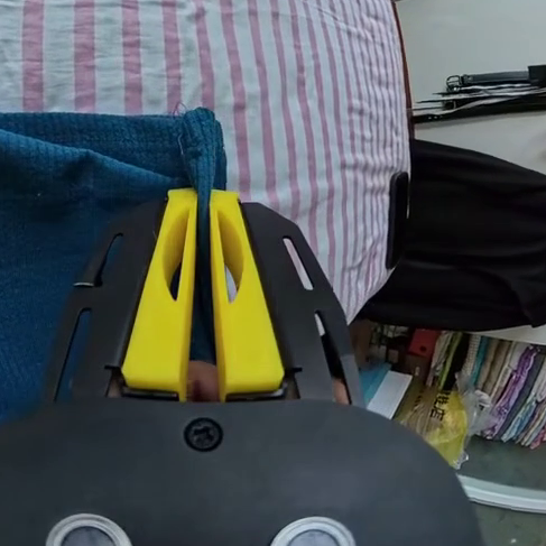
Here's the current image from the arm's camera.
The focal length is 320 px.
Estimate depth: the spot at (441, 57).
roughly 4.7ft
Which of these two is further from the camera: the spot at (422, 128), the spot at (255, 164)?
the spot at (422, 128)
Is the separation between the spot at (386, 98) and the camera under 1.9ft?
no
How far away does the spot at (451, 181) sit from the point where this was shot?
roughly 5.1ft
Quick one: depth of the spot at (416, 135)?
roughly 5.7ft
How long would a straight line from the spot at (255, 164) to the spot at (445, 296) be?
roughly 5.5ft
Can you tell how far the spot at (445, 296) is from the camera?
roughly 5.8ft
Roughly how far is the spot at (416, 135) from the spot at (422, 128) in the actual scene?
roughly 0.2ft
